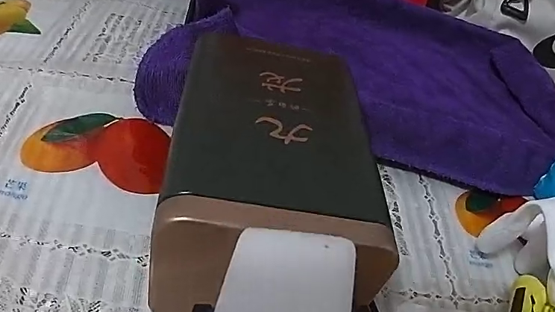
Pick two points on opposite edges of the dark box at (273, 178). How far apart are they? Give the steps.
Real size ≈ 7.7 cm
Endpoints: (163, 178), (380, 178)
Apparent size = 380 − 163 = 217 px
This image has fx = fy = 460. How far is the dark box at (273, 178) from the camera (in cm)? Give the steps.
Depth = focal length × real size / apparent size = 460 × 7.7 / 217 = 16.3 cm
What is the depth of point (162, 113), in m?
0.240
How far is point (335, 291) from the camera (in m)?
0.100
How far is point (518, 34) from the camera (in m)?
0.432
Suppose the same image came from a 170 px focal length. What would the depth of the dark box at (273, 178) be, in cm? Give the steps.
Depth = focal length × real size / apparent size = 170 × 7.7 / 217 = 6.0 cm
